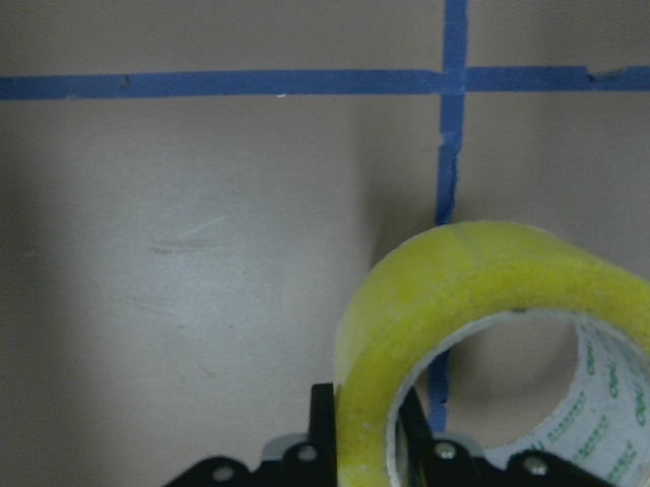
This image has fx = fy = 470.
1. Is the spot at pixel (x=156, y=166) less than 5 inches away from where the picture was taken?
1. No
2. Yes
1. No
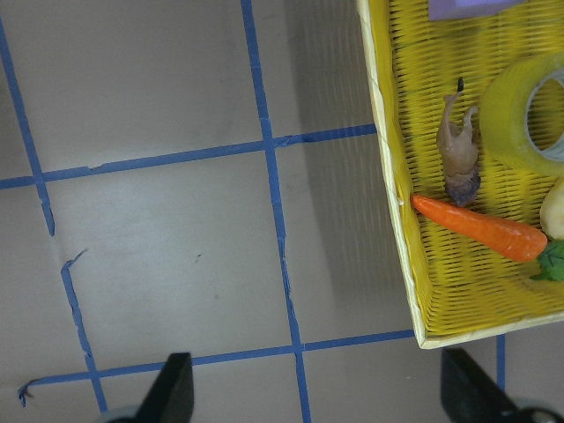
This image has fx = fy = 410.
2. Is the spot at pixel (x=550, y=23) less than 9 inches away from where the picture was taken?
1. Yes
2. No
2. No
